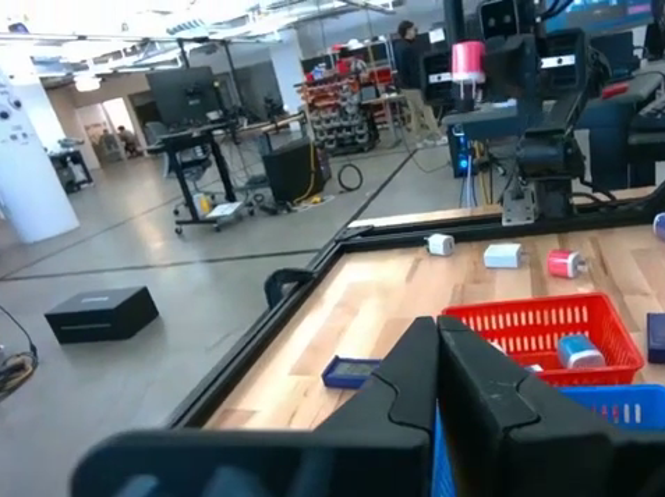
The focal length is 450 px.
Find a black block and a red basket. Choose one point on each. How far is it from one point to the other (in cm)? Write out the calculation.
Black block: pixel (103, 315), depth ≈ 255.7 cm
Red basket: pixel (524, 325), depth ≈ 43.7 cm
Offset across the image ≈ 180.8 cm
Depth offset = 255.7 - 43.7 = 212.0 cm
Distance = √(offset across the image² + depth offset²) = √(180.8² + 212.0²) = 278.6 cm
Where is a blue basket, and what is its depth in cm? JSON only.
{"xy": [639, 405], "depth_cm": 30.2}
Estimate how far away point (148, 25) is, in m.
4.778
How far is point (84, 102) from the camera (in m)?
5.138
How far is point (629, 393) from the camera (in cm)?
30.1
